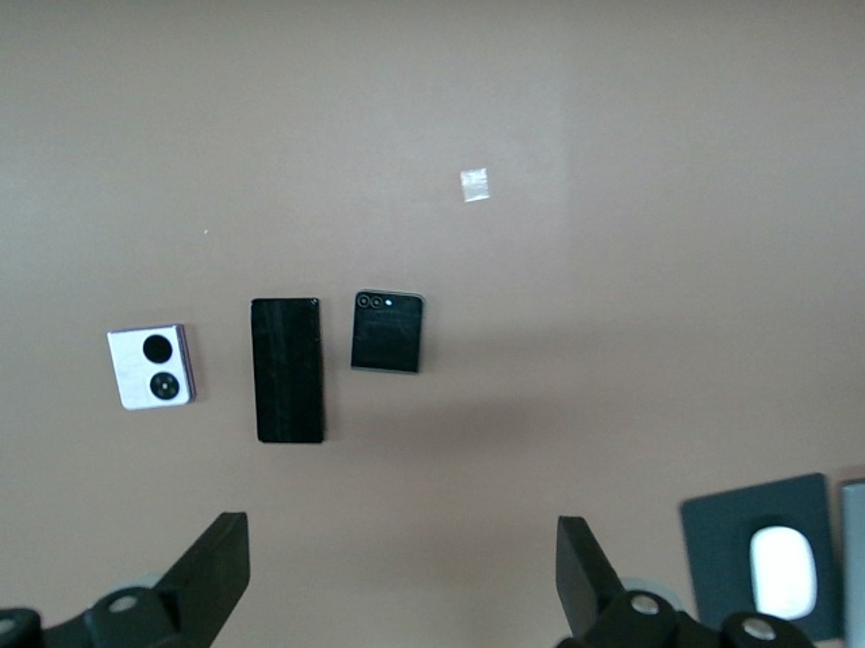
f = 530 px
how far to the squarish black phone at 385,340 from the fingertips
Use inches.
15.4 in

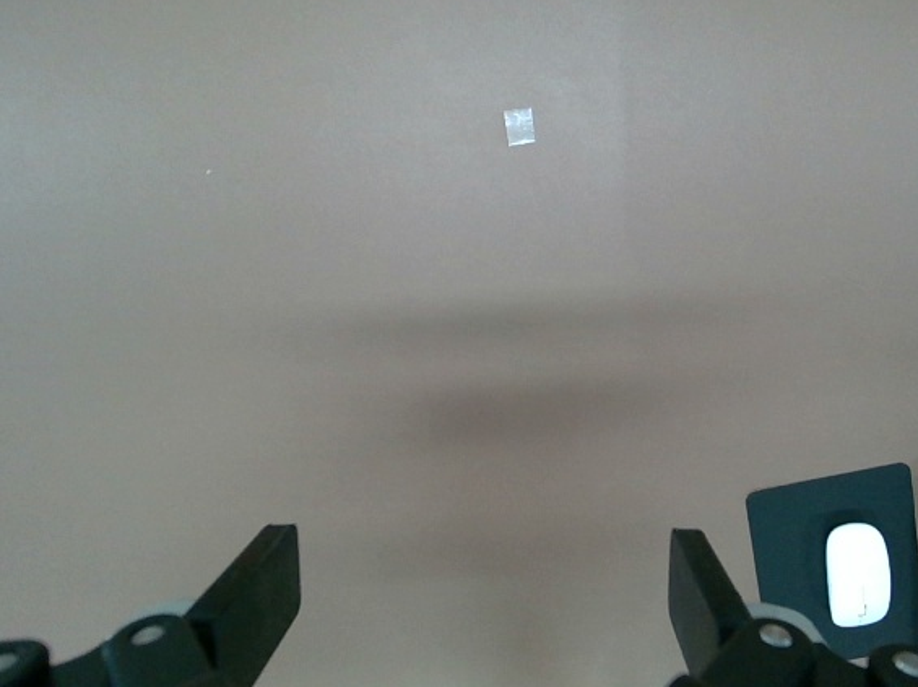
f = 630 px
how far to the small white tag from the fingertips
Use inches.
17.5 in

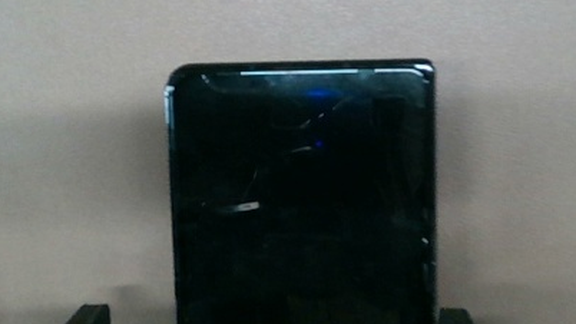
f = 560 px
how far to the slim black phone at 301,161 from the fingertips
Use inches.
2.1 in

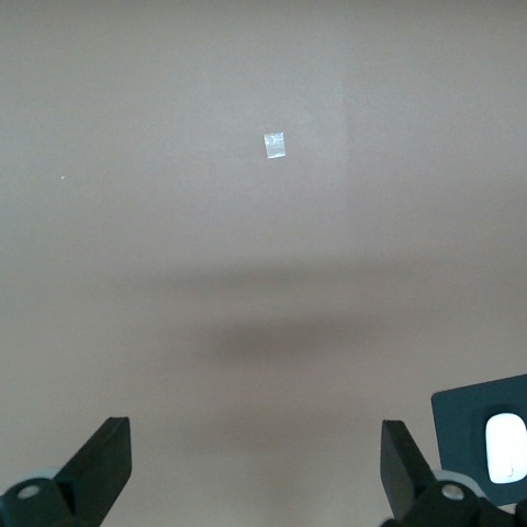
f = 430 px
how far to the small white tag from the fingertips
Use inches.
17.3 in

